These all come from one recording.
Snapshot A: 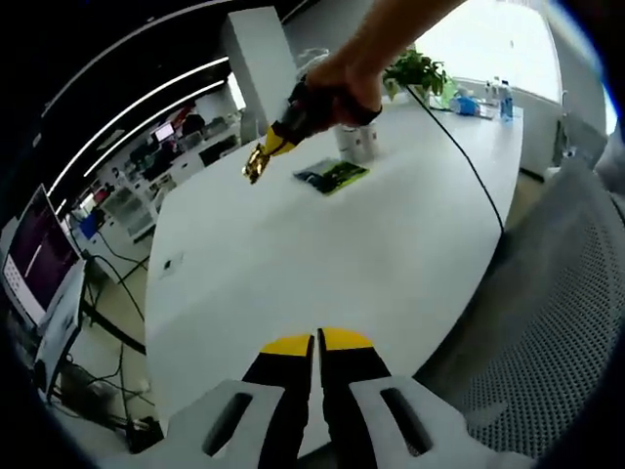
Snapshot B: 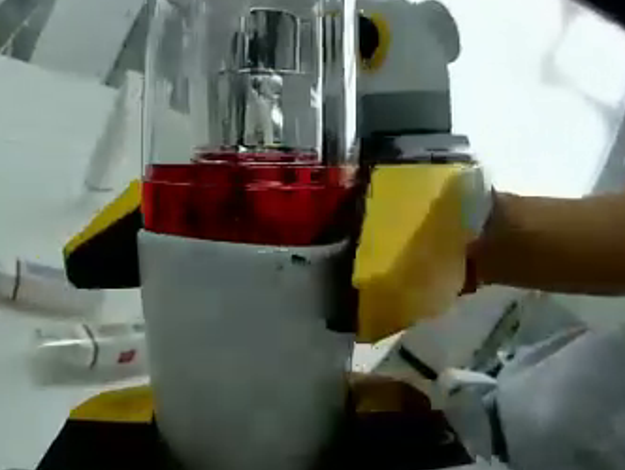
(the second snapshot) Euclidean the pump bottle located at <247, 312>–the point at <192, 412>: 26 millimetres
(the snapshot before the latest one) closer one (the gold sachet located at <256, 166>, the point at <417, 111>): the gold sachet located at <256, 166>
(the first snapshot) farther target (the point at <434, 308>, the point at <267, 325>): the point at <267, 325>
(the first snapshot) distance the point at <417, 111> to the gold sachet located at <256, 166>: 890 millimetres
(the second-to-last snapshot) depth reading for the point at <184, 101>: 3770 millimetres
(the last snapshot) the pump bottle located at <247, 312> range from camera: 68 millimetres
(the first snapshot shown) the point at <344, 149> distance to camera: 441 millimetres
